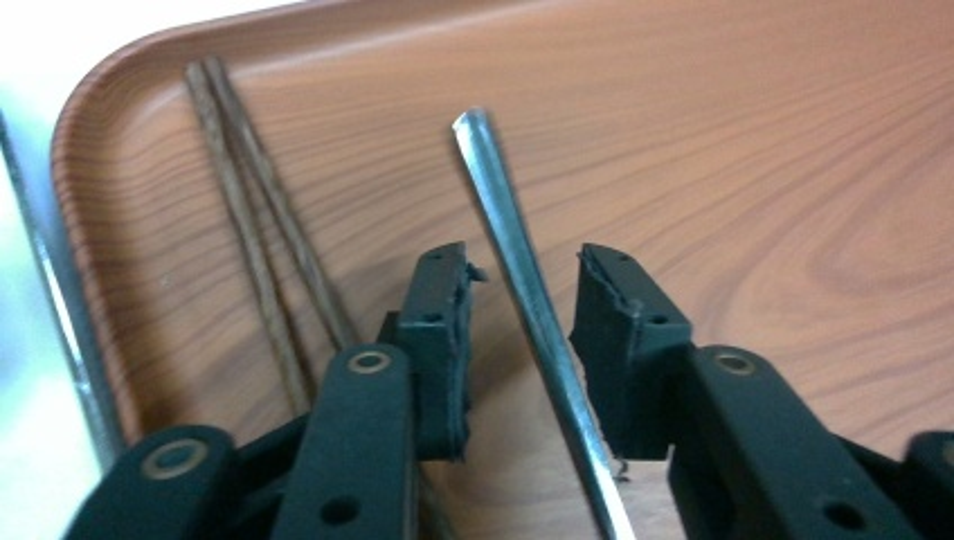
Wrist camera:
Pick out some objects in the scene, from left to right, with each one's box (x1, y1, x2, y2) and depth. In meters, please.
- brown wooden tray: [54, 0, 954, 538]; 0.153 m
- brown wooden chopstick: [187, 63, 313, 414]; 0.111 m
- brown wooden chopstick: [202, 56, 358, 351]; 0.114 m
- silver metal chopstick: [452, 108, 634, 538]; 0.135 m

